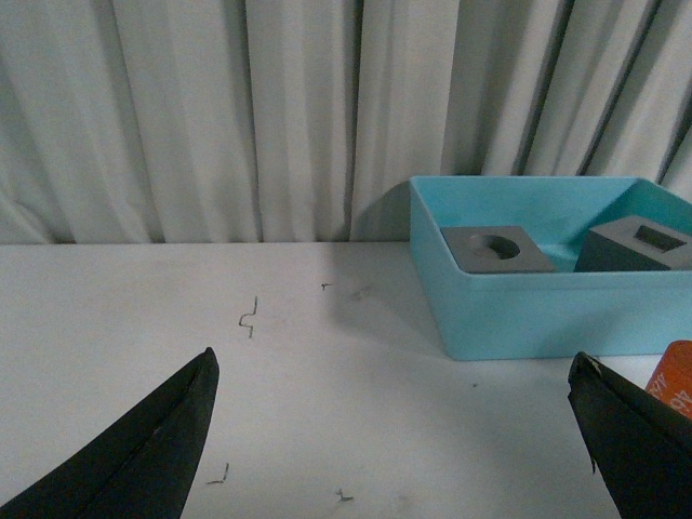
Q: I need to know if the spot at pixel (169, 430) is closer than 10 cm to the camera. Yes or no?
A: Yes
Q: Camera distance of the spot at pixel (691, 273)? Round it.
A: I'd estimate 37 cm.
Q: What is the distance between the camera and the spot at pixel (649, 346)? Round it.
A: Depth: 42 cm.
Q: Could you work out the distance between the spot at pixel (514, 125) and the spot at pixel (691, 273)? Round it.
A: That's roughly 26 cm.
